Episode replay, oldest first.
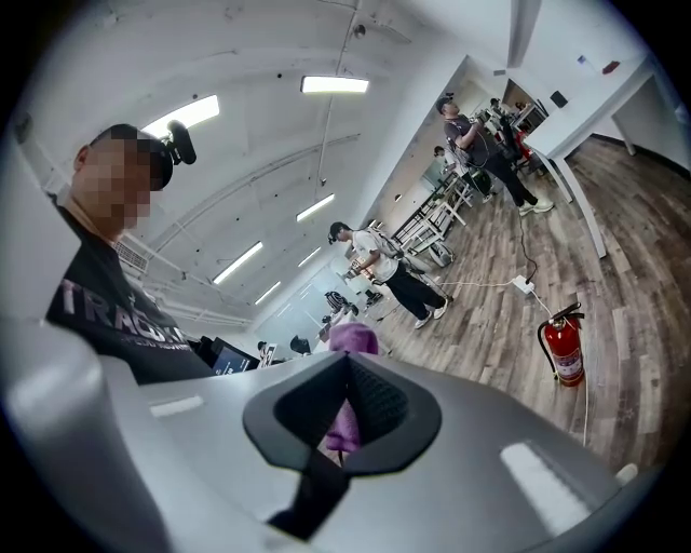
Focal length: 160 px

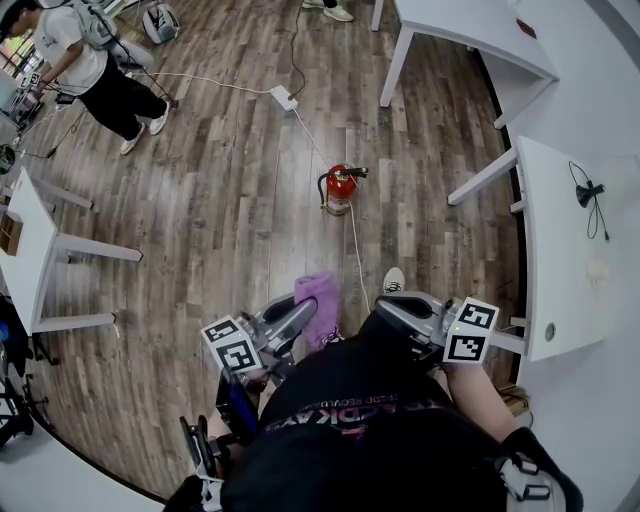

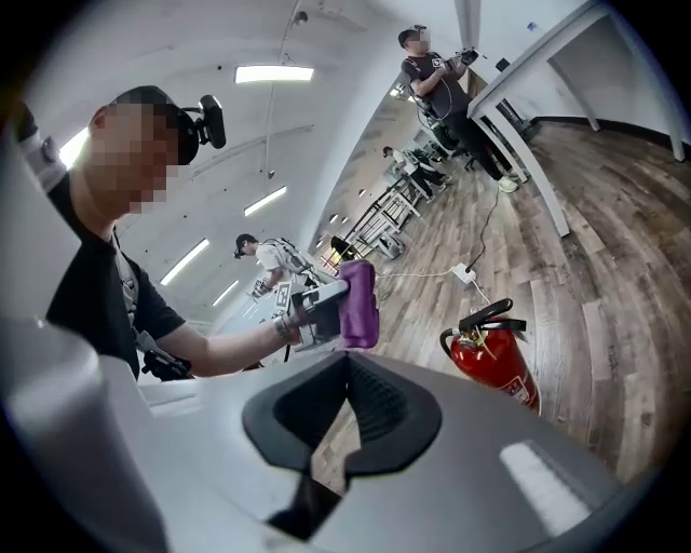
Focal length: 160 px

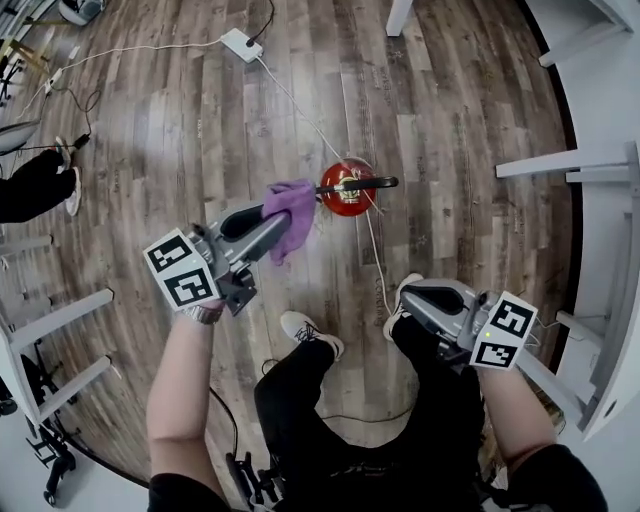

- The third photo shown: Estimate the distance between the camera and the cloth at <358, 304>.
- around 0.28 m
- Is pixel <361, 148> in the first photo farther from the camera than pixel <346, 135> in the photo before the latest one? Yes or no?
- yes
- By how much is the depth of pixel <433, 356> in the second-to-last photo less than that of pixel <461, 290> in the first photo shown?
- 0.96 m
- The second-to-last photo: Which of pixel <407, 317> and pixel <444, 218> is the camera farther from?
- pixel <444, 218>
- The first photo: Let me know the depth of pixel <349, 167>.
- around 4.39 m
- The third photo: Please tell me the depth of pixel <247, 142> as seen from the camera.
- around 2.28 m
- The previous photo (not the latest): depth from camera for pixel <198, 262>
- around 3.62 m
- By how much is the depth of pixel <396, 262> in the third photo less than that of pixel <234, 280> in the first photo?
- 1.95 m
